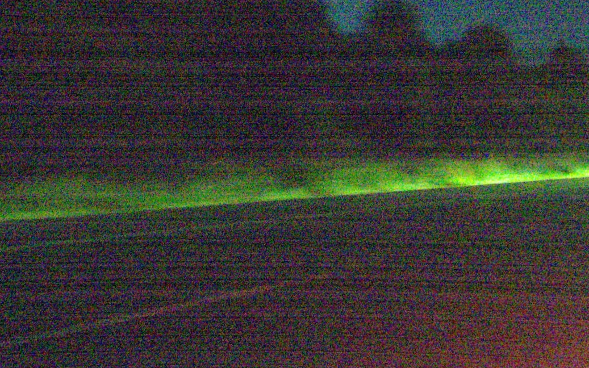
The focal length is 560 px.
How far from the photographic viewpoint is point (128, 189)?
13235mm

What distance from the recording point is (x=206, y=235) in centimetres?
933

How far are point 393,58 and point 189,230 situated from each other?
21576mm

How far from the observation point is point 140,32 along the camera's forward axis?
757 inches

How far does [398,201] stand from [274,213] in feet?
14.7

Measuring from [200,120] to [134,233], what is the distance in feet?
32.3

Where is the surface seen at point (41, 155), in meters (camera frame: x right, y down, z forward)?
(-6.56, -0.69, 13.98)

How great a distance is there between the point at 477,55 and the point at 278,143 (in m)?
25.1

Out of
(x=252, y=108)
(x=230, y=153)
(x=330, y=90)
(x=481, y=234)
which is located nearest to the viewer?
(x=481, y=234)

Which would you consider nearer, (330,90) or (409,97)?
(409,97)

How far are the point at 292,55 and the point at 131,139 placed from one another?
40.3ft

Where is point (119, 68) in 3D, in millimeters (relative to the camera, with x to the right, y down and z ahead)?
(-5235, -3316, 16258)

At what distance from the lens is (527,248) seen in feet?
29.4

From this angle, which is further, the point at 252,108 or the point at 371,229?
the point at 252,108

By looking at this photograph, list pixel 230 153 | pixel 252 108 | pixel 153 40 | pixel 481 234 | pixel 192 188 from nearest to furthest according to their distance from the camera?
pixel 481 234 → pixel 192 188 → pixel 230 153 → pixel 153 40 → pixel 252 108

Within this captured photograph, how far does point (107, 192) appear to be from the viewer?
41.5ft

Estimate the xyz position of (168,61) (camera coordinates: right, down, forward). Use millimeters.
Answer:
(-4591, -4296, 20012)

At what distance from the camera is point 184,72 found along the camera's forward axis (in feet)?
67.7

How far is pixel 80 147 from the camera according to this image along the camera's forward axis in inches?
600

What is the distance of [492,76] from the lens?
39868 millimetres

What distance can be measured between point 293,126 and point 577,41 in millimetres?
43224

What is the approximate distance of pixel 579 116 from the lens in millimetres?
47943

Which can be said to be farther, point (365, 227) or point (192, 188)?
point (192, 188)
